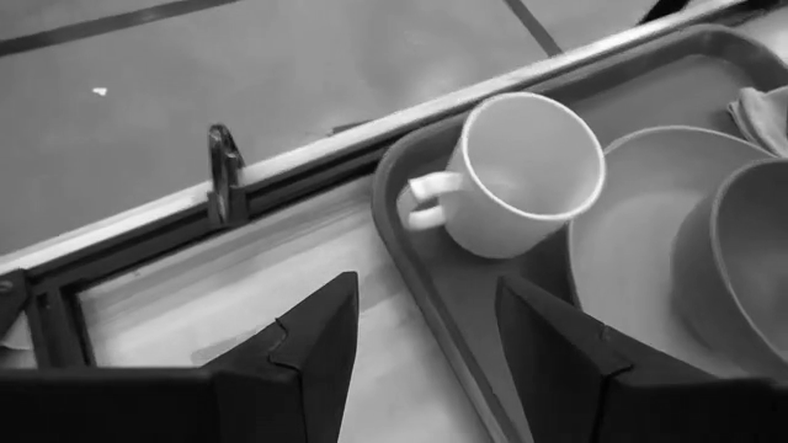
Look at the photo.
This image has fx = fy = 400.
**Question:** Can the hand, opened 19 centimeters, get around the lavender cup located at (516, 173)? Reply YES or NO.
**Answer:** YES

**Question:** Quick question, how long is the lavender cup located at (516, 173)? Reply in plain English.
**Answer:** About 11.4 centimeters, I think.

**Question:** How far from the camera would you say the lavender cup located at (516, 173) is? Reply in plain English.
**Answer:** Depth: 30.5 centimeters.

